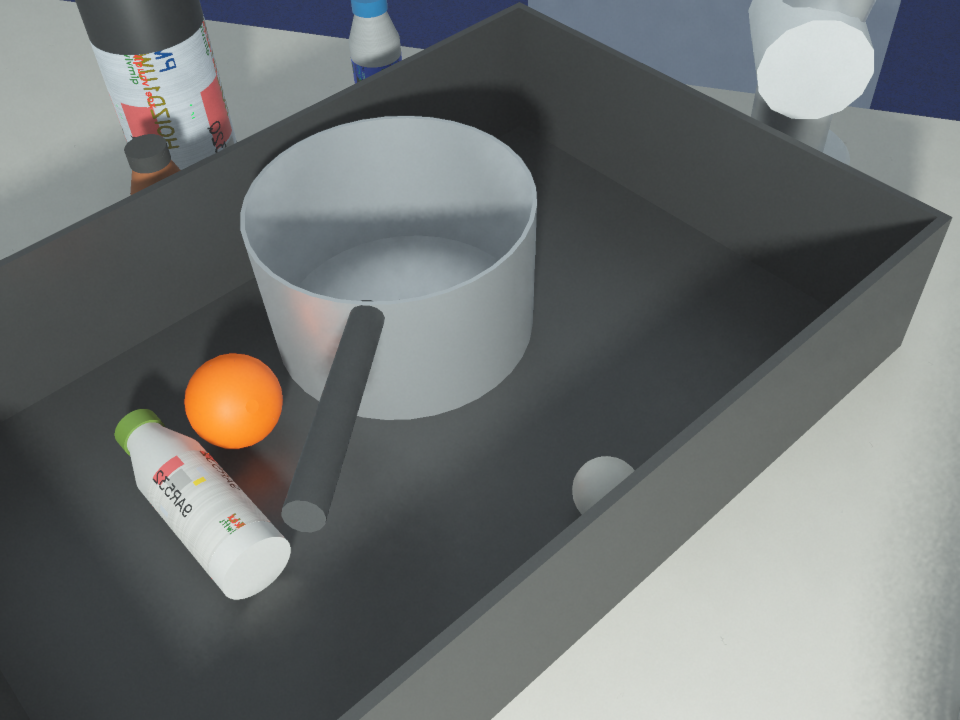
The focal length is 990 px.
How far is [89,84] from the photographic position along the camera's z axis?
3.279 ft

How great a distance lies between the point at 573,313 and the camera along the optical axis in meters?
0.748

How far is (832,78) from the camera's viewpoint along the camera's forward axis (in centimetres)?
72.3

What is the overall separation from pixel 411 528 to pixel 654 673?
17.2 cm

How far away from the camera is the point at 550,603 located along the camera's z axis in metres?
0.508

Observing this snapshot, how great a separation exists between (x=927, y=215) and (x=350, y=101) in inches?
16.56

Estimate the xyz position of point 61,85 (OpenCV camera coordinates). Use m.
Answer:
(-0.425, -0.279, 1.000)

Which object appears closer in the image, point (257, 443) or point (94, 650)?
point (94, 650)

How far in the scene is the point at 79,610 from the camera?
59.6cm

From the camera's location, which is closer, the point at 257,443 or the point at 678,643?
the point at 678,643

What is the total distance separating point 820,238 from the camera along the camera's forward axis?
2.336 feet

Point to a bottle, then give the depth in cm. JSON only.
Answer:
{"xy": [203, 506], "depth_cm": 58.7}

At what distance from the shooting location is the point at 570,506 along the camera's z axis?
2.072 ft

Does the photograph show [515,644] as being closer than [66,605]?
Yes

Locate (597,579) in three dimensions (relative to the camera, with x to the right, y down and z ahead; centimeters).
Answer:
(6.4, 12.0, 53.8)

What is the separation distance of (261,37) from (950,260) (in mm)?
712

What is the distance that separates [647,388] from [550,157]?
27.9cm

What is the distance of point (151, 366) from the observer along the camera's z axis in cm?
72.9
